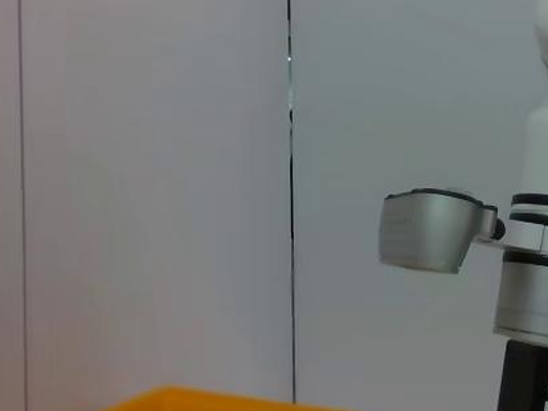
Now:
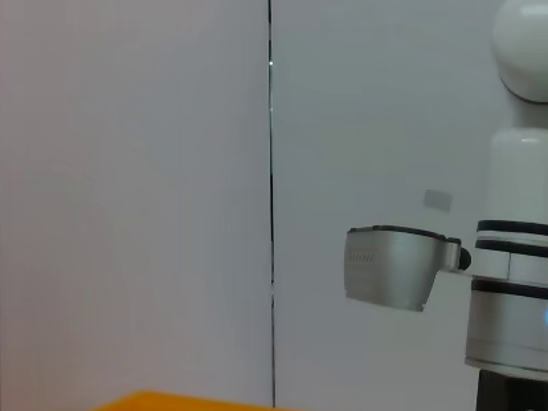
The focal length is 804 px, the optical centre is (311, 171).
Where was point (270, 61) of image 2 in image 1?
[289, 58]
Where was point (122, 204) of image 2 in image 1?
[145, 203]
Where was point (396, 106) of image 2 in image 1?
[415, 104]
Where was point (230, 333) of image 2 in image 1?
[251, 330]
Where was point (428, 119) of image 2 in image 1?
[447, 117]
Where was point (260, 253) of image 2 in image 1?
[280, 251]
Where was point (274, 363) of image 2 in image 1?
[294, 360]
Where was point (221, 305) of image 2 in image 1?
[242, 302]
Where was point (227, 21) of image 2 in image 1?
[246, 21]
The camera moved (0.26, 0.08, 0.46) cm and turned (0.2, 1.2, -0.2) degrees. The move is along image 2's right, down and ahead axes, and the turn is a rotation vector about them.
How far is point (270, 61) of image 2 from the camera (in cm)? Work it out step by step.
In image 1: (289, 58)
Lens distortion: small
Without the rotation = (289, 58) rotated by (-0.2, -1.2, 0.2) degrees = (273, 61)
Disparity in x = 273 - 270 = 3 px, too small to triangulate
Depth by eye ≈ 94.6 cm
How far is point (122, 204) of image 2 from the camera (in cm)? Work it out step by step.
In image 1: (145, 203)
Lens distortion: small
Without the rotation = (145, 203) rotated by (-0.2, -1.2, 0.2) degrees = (127, 205)
Disparity in x = 127 - 122 = 5 px, too small to triangulate
Depth by eye ≈ 70.3 cm
